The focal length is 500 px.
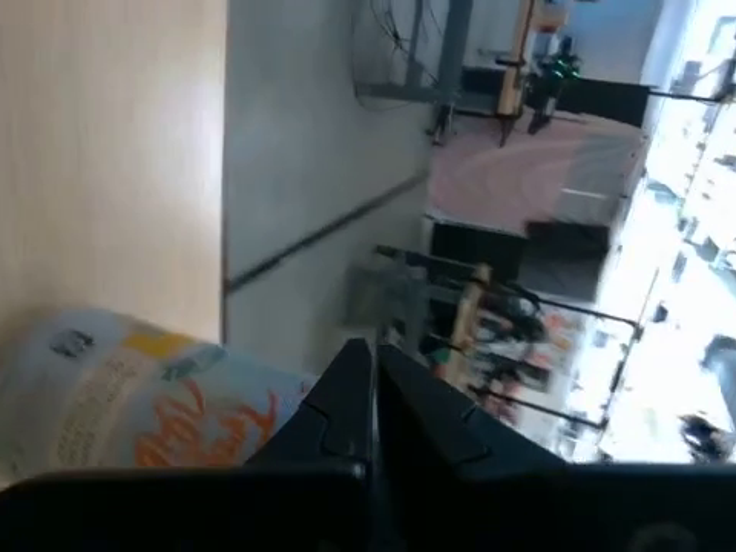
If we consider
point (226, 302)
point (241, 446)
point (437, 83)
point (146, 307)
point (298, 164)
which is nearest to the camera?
point (241, 446)

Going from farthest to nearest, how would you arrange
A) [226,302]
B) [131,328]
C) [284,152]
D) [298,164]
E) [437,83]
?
[437,83] → [298,164] → [284,152] → [226,302] → [131,328]

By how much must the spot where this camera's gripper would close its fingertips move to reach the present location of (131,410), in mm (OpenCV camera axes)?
(-61, 14, 6)

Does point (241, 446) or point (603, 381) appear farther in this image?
point (603, 381)

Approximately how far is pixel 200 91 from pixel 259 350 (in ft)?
7.857

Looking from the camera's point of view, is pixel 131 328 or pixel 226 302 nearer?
pixel 131 328

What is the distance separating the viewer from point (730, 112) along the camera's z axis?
372.1cm

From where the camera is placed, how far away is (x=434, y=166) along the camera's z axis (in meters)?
4.613

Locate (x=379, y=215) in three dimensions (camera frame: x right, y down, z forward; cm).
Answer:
(8.0, -46.4, 382.4)

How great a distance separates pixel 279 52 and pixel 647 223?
133.55 inches

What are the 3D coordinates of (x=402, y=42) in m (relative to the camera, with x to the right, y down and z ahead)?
(0.207, -1.440, 3.066)

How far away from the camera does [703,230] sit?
13.064 feet

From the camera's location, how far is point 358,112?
2.909m

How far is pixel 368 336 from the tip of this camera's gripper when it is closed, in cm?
396.0

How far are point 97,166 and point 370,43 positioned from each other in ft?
9.743

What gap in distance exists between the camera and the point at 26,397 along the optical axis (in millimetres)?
121

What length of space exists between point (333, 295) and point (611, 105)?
2.529 metres

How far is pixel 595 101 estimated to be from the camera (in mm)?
3810

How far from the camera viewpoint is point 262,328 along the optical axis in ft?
8.077

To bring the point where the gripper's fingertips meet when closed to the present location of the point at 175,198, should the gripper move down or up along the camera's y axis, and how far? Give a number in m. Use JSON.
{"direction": "up", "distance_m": 0.047}

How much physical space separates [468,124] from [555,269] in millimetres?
1463

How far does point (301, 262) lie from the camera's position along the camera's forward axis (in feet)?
8.894

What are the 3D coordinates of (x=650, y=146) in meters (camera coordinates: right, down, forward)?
(2.191, -1.008, 3.974)

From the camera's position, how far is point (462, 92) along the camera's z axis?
3077 millimetres

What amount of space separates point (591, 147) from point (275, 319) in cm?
299.1

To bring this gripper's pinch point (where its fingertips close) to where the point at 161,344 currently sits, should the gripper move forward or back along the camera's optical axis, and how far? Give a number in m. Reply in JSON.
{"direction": "forward", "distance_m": 0.023}
